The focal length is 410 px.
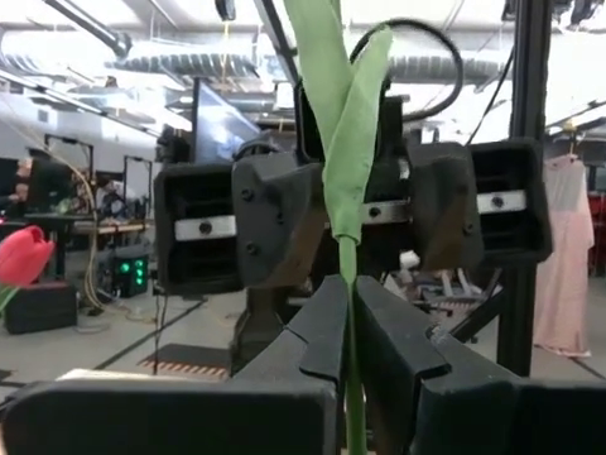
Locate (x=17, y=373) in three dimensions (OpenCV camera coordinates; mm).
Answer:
(-1924, 982, 2760)

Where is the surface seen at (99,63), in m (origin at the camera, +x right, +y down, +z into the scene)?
(-2.309, -1.853, 4.671)

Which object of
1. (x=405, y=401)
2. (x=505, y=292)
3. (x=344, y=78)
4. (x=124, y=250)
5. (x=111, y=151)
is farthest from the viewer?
(x=111, y=151)

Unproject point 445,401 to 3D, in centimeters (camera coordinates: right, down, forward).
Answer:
(1.8, 2.2, 5.1)

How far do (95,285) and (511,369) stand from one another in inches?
187.45

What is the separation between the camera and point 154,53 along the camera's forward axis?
4518 mm

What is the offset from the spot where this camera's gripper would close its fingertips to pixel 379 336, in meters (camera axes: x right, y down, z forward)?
(0.002, 0.001, -0.030)

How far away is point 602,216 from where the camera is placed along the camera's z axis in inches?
214.19

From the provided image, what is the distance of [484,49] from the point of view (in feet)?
13.481

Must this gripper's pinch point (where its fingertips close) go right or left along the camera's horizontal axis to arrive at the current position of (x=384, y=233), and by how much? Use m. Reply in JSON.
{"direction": "right", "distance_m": 0.028}

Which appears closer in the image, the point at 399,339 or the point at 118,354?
the point at 399,339

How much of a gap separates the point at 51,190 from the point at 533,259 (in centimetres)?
462.8

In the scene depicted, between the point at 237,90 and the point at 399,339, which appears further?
the point at 237,90

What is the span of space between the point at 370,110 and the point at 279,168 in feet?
0.255

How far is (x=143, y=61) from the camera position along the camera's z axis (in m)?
4.591

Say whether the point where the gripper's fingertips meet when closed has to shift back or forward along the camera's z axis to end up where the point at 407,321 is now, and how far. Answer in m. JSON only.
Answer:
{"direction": "back", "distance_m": 0.032}

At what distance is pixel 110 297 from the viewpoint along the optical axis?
180.13 inches

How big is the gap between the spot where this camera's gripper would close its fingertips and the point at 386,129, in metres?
0.134

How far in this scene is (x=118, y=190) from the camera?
17.090 ft

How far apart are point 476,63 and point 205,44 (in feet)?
9.516

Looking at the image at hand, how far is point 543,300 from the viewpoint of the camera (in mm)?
3676

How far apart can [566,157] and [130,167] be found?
505.5cm

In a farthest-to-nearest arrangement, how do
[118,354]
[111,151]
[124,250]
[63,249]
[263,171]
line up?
[111,151], [124,250], [63,249], [118,354], [263,171]

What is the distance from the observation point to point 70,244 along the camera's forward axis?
450.3 cm

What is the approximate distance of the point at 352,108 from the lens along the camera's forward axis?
0.375 ft

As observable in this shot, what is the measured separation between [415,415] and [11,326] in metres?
4.237

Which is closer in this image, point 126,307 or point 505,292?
point 505,292
